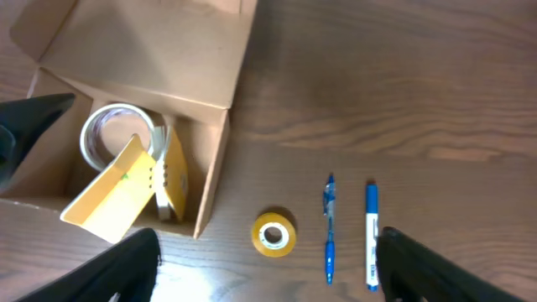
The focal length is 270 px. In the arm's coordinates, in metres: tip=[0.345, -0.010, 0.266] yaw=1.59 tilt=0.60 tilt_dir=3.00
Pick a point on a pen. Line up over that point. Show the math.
Pen: pixel (329, 195)
Spot straight below the gripper: (244, 209)
Gap right in the image ≈ 0.115 m
Gap up in the image ≈ 0.018 m
Image right, in the arm's axes = (cos(yaw), sin(yaw)) = (cos(1.59), sin(1.59)) = (-0.019, 1.000)
Image up, in the arm's axes = (-sin(yaw), cos(yaw)) = (-1.000, -0.019)
Move = gap right · image right + gap up · image up = 0.115 · (-0.019, 1.000) + 0.018 · (-1.000, -0.019) = (-0.020, 0.115) m
Target = tip + move = (0.345, -0.010) + (-0.020, 0.115) = (0.325, 0.105) m
Distance to move = √((-0.020)² + 0.115²) = 0.117 m
Lined up already (within 0.02 m)? 0.117 ≥ 0.02, so no
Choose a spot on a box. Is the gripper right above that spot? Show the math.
Box: pixel (148, 54)
Spot straight below the gripper: (244, 209)
Gap right in the image ≈ -0.107 m
Gap up in the image ≈ 0.165 m
Image right, in the arm's axes = (cos(yaw), sin(yaw)) = (cos(1.59), sin(1.59)) = (-0.019, 1.000)
Image up, in the arm's axes = (-sin(yaw), cos(yaw)) = (-1.000, -0.019)
Move = gap right · image right + gap up · image up = -0.107 · (-0.019, 1.000) + 0.165 · (-1.000, -0.019) = (-0.163, -0.110) m
Target = tip + move = (0.345, -0.010) + (-0.163, -0.110) = (0.182, -0.120) m
Distance to move = √((-0.163)² + (-0.110)²) = 0.197 m
Lined up (within 0.02 m)? 0.197 ≥ 0.02, so no
